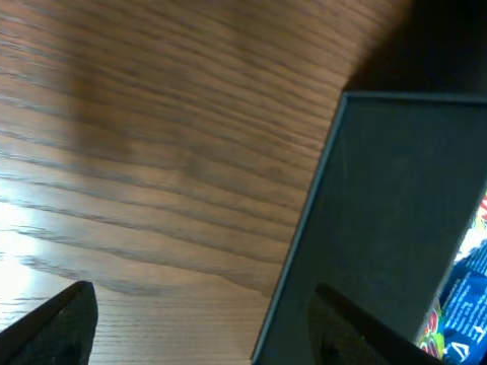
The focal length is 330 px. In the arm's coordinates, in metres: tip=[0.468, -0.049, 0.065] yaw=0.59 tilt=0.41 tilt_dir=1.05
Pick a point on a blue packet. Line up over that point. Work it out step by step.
Blue packet: pixel (482, 292)
Where the gripper would land: (145, 213)
Offset right in the image ~ 0.222 m
Offset up in the image ~ -0.075 m
Image right, in the arm's axes = (cos(yaw), sin(yaw)) = (cos(0.59), sin(0.59)) = (0.831, 0.556)
Image up, in the arm's axes = (-sin(yaw), cos(yaw)) = (-0.556, 0.831)
Move = offset right * image right + offset up * image up = 0.222 * (0.831, 0.556) + (-0.075) * (-0.556, 0.831) = (0.226, 0.061) m
Target = tip + move = (0.468, -0.049) + (0.226, 0.061) = (0.694, 0.012) m
Length of the move = sqrt(0.226**2 + 0.061**2) = 0.234 m
Already lined up (within 0.02 m)? 0.234 >= 0.02, so no
